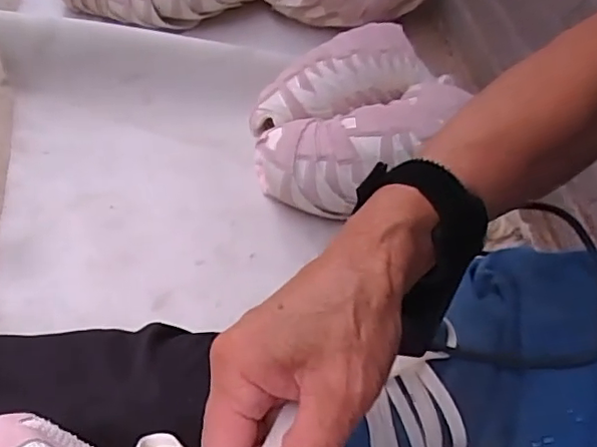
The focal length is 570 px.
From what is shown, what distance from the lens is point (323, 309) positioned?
23.5cm

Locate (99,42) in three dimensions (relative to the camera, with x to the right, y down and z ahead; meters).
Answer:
(-0.347, -0.315, 0.926)

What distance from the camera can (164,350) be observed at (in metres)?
0.393

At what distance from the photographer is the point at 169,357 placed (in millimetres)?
383

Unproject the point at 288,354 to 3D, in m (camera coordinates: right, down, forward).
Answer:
(-0.006, 0.051, 0.227)

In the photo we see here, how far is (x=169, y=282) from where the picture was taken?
0.778m

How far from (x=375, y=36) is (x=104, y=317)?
2.017ft

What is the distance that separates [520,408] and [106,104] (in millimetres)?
798

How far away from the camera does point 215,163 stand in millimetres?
941

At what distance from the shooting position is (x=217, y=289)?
78.2cm

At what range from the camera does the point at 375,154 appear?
79.3 centimetres

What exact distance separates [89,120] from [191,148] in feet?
0.599

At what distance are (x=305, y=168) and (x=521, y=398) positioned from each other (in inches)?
19.06

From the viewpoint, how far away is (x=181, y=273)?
79.1cm

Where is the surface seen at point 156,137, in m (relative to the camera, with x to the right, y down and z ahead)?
(-0.248, -0.147, 0.936)

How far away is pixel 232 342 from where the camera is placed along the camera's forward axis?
23.3 cm

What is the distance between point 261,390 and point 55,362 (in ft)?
1.013
